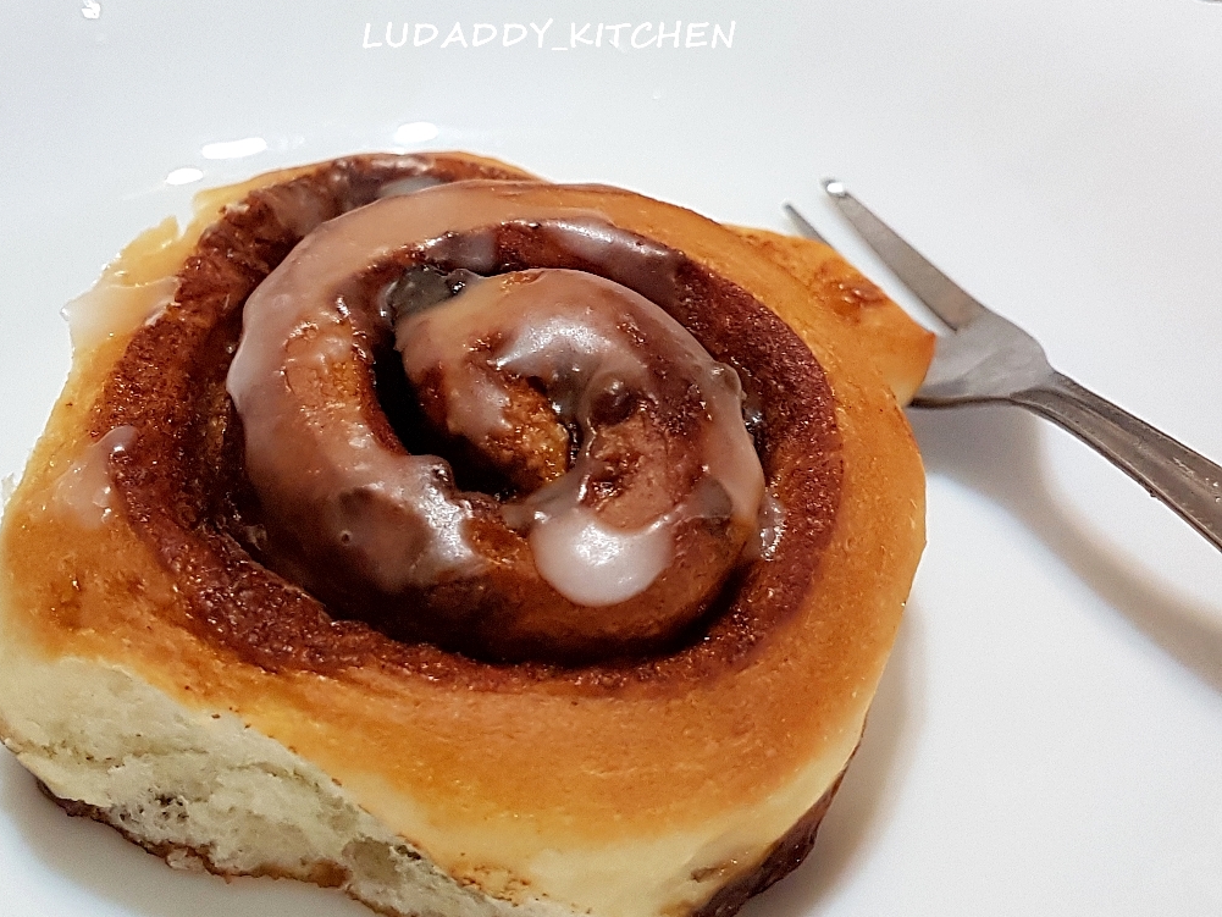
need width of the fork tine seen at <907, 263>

0.3 centimetres.

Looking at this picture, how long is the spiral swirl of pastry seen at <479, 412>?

6.4 centimetres.

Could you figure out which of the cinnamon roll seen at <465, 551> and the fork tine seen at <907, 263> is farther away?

The fork tine.

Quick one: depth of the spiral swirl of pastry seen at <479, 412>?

20.9 centimetres.

